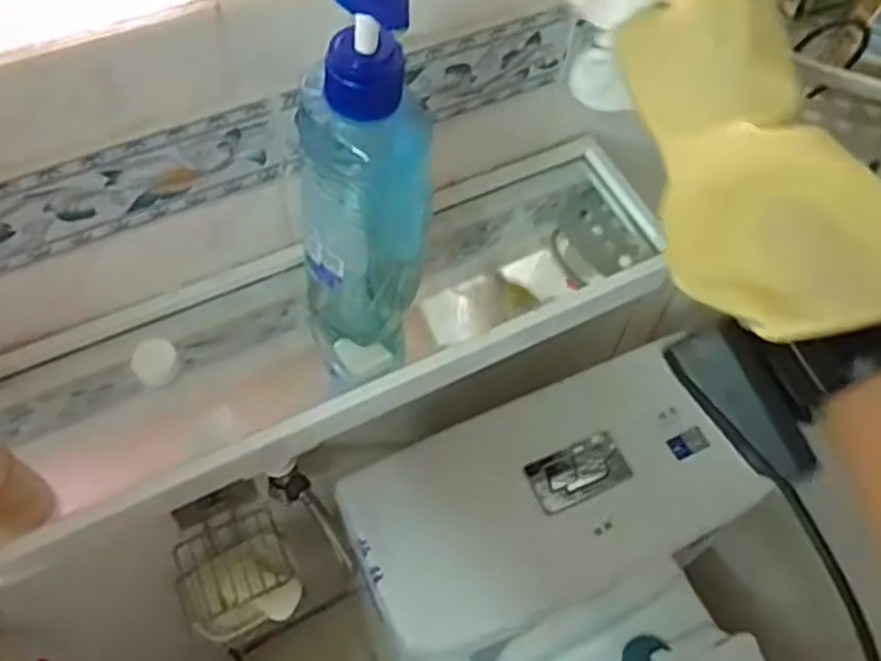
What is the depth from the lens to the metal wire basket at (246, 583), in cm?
80.1
